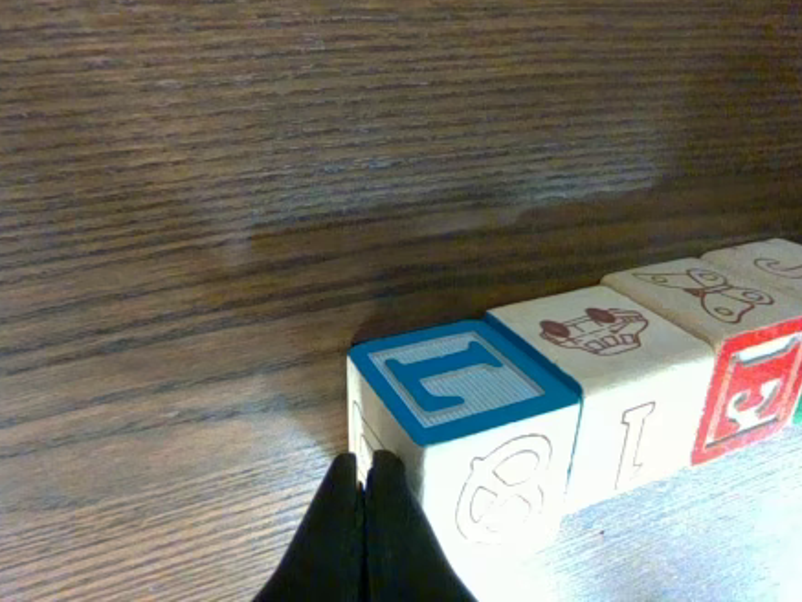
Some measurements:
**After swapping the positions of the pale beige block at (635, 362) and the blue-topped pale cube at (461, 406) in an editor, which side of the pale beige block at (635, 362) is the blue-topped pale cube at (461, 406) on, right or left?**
right

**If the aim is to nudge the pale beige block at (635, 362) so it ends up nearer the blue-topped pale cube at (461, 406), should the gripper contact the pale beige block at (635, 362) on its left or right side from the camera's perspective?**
right

